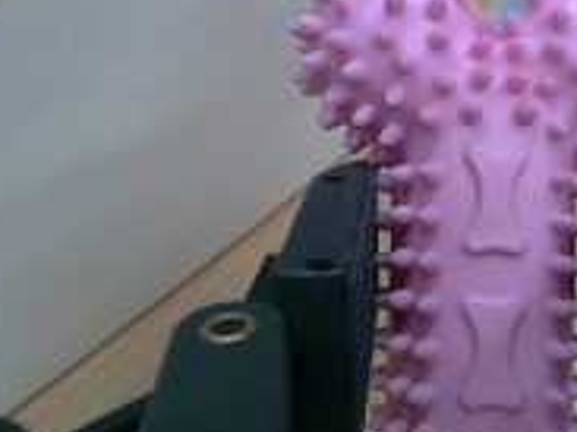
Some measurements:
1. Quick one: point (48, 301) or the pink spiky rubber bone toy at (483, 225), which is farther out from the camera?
point (48, 301)
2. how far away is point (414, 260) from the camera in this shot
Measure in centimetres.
8.3 centimetres
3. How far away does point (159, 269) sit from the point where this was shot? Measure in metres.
0.219 metres
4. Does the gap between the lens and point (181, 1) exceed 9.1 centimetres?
yes
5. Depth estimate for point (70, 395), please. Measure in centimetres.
23.5 centimetres
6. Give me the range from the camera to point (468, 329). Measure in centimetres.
8.0 centimetres
